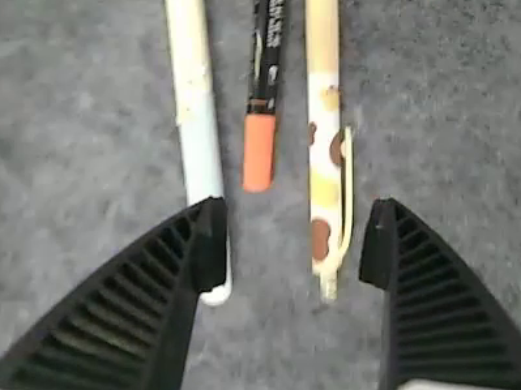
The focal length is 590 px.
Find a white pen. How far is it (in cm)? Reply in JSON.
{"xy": [189, 69], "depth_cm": 21.1}
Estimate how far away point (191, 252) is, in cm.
11.1
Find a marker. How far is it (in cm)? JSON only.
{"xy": [272, 4], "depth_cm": 21.4}
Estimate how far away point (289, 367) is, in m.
0.214
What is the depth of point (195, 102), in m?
0.211
